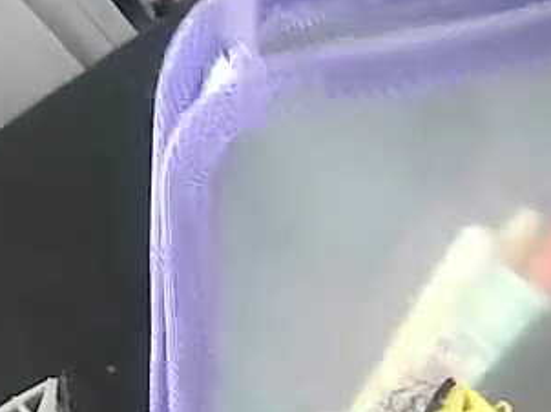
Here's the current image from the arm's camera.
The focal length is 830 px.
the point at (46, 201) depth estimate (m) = 0.443
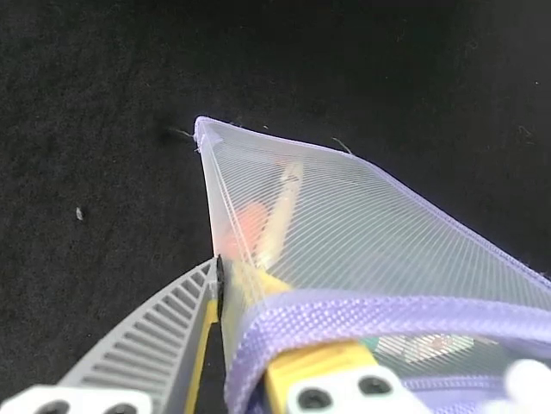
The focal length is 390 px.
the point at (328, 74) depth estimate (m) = 0.304
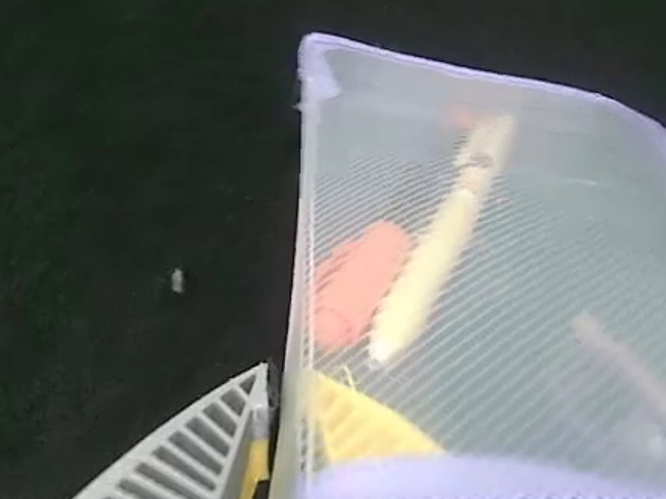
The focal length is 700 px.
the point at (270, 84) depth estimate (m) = 0.252
